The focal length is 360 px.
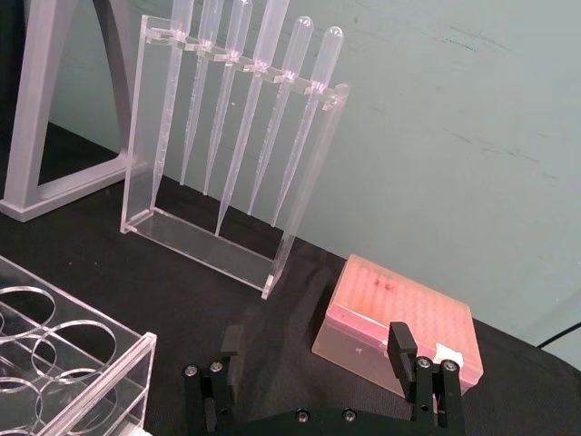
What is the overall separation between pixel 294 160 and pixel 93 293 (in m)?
0.19

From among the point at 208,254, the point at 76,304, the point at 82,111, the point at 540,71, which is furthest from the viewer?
the point at 82,111

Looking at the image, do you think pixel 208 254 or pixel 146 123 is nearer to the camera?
pixel 146 123

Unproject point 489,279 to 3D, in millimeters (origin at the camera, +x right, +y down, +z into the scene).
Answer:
(388, 117, 690)

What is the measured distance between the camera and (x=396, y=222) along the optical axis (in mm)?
699

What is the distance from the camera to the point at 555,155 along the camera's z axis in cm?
56.7

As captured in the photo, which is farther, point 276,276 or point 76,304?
point 276,276

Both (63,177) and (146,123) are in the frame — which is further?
(63,177)

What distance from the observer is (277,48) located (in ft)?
2.08

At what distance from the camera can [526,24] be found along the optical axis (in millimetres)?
509

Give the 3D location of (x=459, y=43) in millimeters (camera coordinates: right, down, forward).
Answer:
(259, -268, 541)

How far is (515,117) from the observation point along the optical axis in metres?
0.56

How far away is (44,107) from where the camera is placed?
0.934 feet

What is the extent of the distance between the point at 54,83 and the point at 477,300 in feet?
2.51

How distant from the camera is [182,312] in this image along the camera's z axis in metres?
0.28

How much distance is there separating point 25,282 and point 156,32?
0.627ft

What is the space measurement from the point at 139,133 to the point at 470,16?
508 millimetres

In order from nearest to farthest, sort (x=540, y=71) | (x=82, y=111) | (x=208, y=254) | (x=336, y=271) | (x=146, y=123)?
(x=146, y=123), (x=208, y=254), (x=336, y=271), (x=540, y=71), (x=82, y=111)

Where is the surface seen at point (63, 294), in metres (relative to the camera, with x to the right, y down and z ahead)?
(-0.110, 0.037, 0.172)

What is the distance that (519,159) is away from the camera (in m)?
0.58

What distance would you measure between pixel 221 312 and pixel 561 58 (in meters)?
0.59

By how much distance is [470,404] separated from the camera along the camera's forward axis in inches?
11.50

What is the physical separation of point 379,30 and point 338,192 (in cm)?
29.0
